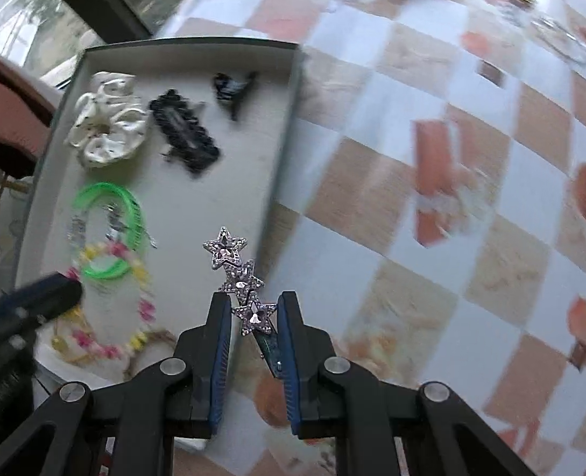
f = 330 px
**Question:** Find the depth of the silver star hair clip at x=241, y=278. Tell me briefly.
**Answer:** Around 13.0cm.

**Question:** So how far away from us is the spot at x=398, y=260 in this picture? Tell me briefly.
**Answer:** 22.0cm from the camera.

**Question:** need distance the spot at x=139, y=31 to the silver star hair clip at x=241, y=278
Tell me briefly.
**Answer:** My estimate is 81.0cm.

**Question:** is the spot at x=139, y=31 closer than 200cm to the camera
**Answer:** Yep

